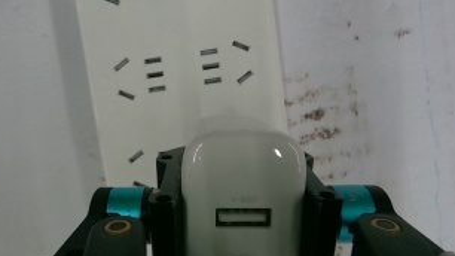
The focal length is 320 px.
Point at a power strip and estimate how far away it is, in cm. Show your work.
Location: (179, 32)
Edge pixels: (90, 83), (278, 62)
Apparent size = √((278 - 90)² + (83 - 62)²) = 189 px
Physical size ≈ 8.5 cm
Depth = focal length × physical size / apparent size = 320 × 8.5 / 189 = 14.4 cm
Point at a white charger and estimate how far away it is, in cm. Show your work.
Location: (244, 167)
Edge pixels: (186, 220), (299, 220)
Apparent size = 299 - 186 = 113 px
Physical size ≈ 2.9 cm
Depth = focal length × physical size / apparent size = 320 × 2.9 / 113 = 8.2 cm
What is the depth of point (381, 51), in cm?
16.7
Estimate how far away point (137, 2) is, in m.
0.14
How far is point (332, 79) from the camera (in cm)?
16.9
